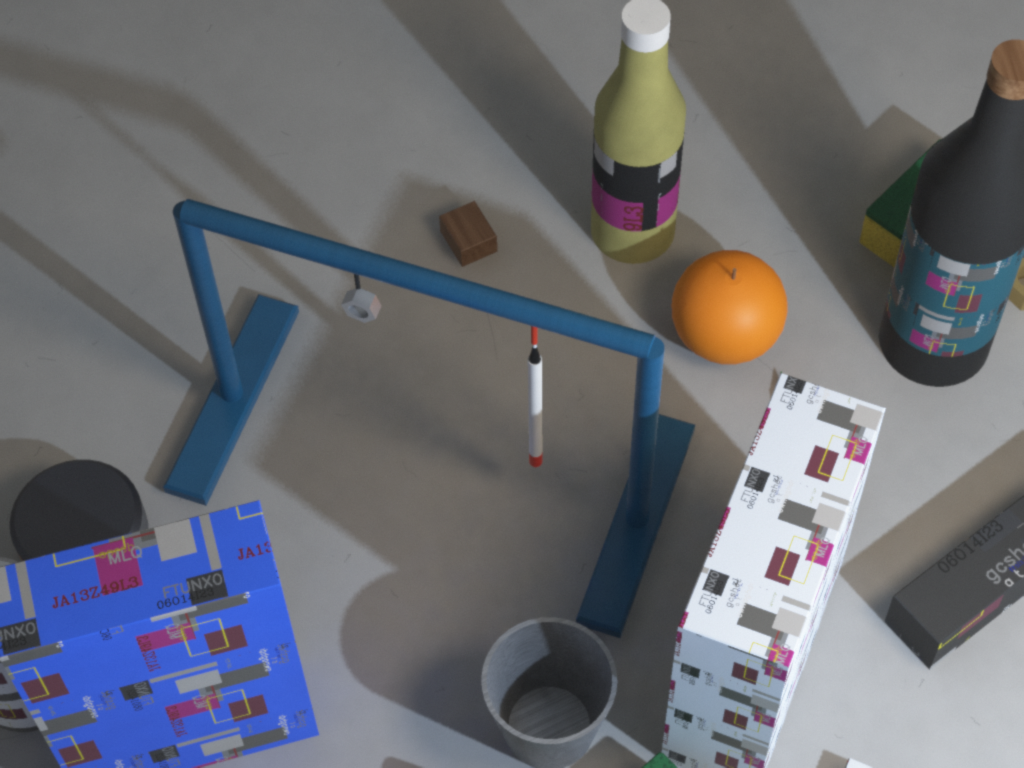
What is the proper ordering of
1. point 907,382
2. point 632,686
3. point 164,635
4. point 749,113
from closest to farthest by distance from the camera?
point 164,635
point 632,686
point 907,382
point 749,113

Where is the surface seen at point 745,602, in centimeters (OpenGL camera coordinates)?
(12.5, -11.7, -113.8)

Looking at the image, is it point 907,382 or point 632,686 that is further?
point 907,382

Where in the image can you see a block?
(468, 233)

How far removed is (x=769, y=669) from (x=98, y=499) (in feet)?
1.547

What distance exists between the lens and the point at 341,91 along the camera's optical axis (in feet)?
5.155

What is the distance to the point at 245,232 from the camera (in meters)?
1.230

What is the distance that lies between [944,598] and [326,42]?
63.1 centimetres

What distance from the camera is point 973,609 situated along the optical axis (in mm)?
1308

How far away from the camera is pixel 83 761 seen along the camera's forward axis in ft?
4.094

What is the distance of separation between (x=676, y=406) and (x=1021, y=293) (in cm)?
25.1

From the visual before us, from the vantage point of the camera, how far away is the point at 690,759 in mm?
1286

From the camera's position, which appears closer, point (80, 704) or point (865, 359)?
point (80, 704)

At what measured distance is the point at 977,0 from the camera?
160.7 centimetres

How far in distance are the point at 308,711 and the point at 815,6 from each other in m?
0.682

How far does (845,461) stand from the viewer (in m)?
1.180

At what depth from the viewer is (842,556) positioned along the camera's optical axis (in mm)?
1336

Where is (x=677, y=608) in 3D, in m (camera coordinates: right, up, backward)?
(0.106, -0.144, -1.356)

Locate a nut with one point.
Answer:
(361, 305)
